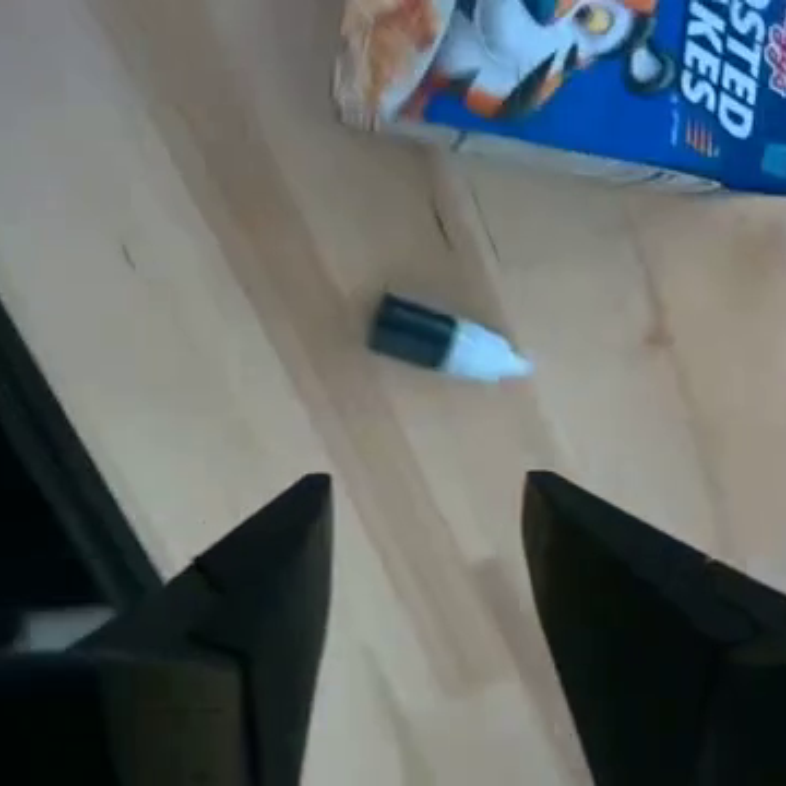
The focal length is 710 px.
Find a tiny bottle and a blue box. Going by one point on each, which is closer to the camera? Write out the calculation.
Tiny bottle: at (444, 341), depth ≈ 20.7 cm
Blue box: at (599, 79), depth ≈ 16.7 cm
Comparison: 16.7 < 20.7
Closer: blue box
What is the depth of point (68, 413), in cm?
22.8
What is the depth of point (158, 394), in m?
0.227
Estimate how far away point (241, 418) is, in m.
0.229
